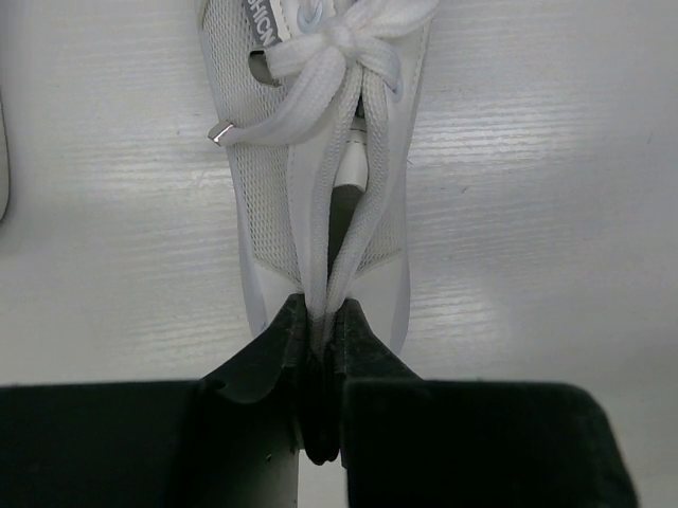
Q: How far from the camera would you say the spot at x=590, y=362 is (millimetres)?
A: Looks like 203 millimetres.
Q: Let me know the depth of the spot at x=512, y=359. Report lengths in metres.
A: Roughly 0.202 metres.
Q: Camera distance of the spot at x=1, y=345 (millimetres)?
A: 193 millimetres from the camera.
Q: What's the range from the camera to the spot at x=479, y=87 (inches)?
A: 7.1 inches, roughly.
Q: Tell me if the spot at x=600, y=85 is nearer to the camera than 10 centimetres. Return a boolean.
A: False
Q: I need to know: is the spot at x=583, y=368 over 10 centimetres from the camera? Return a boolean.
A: True
